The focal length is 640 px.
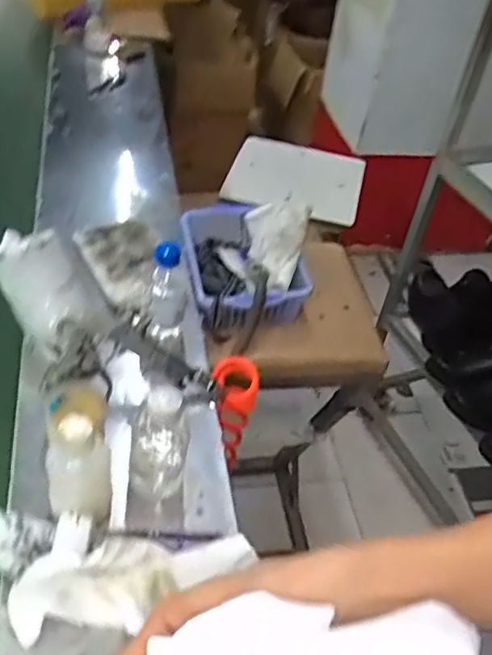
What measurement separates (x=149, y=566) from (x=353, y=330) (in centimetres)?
53.6

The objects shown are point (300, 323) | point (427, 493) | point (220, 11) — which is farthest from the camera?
point (220, 11)

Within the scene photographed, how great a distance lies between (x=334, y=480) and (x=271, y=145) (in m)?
0.855

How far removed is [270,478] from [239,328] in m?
0.789

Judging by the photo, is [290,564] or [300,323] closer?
[290,564]

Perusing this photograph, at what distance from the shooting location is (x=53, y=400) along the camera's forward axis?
2.225ft

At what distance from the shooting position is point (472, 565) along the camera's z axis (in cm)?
33.1

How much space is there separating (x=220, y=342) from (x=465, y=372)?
0.676 m

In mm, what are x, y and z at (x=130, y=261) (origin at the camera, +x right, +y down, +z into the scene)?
(-166, -95, 924)

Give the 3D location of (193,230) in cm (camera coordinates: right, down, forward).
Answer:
(-8.4, -15.5, 103.5)

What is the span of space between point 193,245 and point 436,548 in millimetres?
766

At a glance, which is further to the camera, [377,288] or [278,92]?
[278,92]

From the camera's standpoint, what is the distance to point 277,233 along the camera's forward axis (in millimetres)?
1015

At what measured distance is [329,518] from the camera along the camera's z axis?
167.3cm

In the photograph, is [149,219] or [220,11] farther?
[220,11]

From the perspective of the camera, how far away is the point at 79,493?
594 millimetres

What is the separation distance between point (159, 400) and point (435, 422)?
4.595 feet

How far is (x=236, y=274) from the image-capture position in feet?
3.309

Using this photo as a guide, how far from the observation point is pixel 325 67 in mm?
2455

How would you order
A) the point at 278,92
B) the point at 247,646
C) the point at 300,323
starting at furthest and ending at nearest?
the point at 278,92, the point at 300,323, the point at 247,646

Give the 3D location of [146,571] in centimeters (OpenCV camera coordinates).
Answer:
(-8.6, 21.2, 54.9)

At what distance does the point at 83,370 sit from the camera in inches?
29.35

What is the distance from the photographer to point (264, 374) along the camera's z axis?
3.052ft
